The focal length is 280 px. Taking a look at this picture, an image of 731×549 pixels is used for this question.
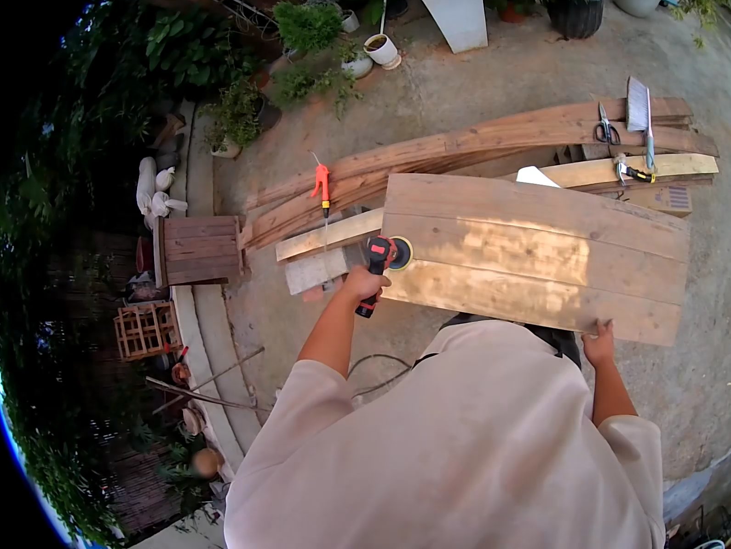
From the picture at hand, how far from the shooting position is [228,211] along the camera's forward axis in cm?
240.2

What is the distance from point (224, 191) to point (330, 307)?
94.73 inches

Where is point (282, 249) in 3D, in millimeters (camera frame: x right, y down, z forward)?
(-376, -115, 1245)

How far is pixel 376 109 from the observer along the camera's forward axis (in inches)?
61.28

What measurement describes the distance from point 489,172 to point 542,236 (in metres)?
0.872

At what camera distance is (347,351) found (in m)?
0.508

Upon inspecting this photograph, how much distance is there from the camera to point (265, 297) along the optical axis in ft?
7.127

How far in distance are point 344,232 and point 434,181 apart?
17.18 inches

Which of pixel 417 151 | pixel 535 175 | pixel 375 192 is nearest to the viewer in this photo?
pixel 535 175

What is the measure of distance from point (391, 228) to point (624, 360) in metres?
1.249

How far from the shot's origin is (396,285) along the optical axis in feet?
2.637

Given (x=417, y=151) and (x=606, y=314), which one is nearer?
(x=606, y=314)

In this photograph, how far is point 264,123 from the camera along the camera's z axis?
191.6 centimetres

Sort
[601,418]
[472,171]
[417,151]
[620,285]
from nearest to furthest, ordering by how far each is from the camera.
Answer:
[601,418] → [620,285] → [417,151] → [472,171]

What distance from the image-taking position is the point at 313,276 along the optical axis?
123.4 cm

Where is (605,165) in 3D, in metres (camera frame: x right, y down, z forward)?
(0.718, -0.360, 0.593)

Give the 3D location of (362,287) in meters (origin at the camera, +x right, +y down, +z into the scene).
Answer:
(-0.007, 0.027, 0.587)

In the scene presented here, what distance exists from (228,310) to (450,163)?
7.938ft

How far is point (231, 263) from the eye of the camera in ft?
7.531

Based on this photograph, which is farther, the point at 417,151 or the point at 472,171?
the point at 472,171

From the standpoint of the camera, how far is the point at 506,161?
4.163 feet

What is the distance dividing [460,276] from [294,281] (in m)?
0.819

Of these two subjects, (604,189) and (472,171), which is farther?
(472,171)
